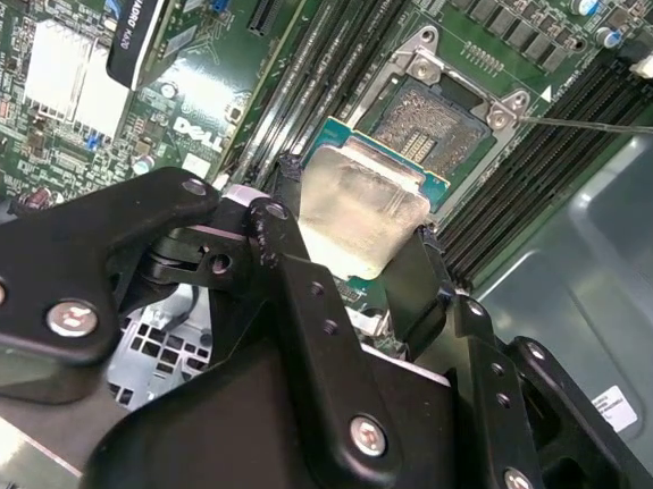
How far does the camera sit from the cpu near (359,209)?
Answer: 14.5 centimeters
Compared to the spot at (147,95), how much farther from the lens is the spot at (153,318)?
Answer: 10.2 centimeters
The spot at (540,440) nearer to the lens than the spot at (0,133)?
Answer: Yes
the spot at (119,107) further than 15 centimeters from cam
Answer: Yes
